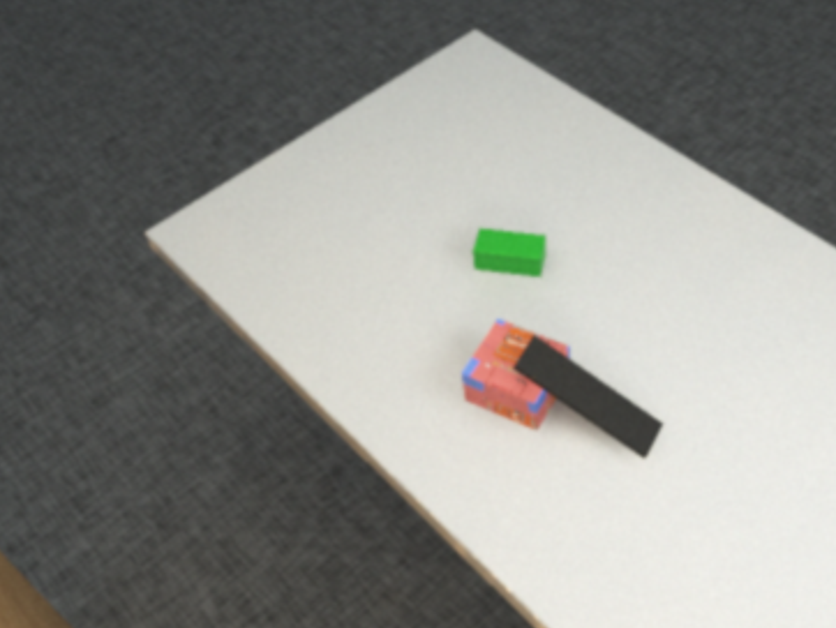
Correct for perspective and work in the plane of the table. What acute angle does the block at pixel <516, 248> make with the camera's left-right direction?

14 deg.

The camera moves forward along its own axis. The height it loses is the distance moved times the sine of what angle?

51 deg.

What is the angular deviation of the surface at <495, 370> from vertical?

89 deg.

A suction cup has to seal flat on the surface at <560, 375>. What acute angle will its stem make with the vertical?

25 deg.

